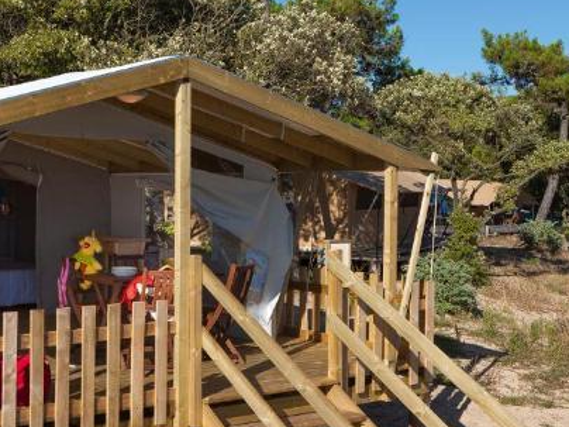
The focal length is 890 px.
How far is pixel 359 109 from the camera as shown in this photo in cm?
2815

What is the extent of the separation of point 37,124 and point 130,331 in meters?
1.99

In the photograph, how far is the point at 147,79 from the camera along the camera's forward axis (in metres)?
6.30

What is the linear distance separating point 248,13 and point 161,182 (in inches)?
587

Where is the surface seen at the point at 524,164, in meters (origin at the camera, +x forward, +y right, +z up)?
(25.97, 6.71, 1.34)

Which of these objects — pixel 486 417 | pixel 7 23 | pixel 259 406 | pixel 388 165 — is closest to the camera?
pixel 259 406

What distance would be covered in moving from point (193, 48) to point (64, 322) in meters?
16.2

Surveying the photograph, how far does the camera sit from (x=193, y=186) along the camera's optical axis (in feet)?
25.8

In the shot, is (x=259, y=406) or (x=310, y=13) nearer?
(x=259, y=406)

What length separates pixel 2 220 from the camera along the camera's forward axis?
9428 millimetres

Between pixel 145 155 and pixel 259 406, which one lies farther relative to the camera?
pixel 145 155

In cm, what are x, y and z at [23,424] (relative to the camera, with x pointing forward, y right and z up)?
(593, -182, -147)

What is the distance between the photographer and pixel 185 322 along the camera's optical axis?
21.1 ft

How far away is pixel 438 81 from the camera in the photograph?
27415 mm

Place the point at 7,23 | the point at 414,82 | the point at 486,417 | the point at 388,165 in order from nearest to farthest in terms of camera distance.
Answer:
the point at 388,165 → the point at 486,417 → the point at 7,23 → the point at 414,82

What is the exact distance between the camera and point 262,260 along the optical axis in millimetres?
8353

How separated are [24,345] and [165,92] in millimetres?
2161

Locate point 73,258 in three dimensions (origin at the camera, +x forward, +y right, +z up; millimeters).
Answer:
(8716, -2112, -449)

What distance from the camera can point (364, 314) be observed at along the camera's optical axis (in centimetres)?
822

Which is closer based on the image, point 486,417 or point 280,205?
point 280,205

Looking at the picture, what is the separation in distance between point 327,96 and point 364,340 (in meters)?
16.2

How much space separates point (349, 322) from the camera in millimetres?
8319

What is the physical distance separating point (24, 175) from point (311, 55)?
14.0m
